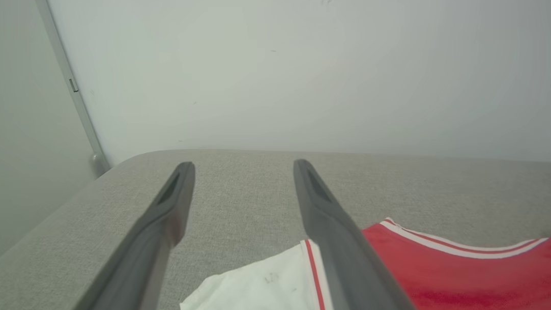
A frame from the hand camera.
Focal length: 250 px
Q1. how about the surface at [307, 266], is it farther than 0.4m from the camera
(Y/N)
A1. N

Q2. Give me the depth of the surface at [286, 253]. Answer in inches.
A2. I'd say 9.7in.

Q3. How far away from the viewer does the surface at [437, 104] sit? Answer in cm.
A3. It's 56.8cm away.

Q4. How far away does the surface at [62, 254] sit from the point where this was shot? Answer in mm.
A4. That's 255mm.

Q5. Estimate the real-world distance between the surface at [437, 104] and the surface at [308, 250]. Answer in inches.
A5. About 19.7in apart.

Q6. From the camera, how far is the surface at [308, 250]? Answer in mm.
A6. I'd say 244mm.

